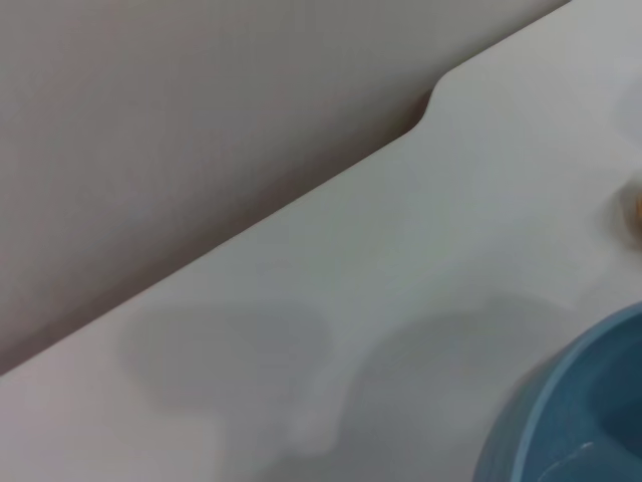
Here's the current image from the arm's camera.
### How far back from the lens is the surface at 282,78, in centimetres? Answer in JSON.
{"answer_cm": 33.0}

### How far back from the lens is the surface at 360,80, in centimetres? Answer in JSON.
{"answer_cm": 38.0}

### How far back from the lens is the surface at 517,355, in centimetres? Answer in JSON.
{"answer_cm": 32.4}

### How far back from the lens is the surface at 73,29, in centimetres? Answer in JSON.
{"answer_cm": 23.0}

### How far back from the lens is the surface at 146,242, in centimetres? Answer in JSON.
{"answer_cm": 35.3}

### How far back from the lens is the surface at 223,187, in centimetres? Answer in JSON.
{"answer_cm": 36.4}

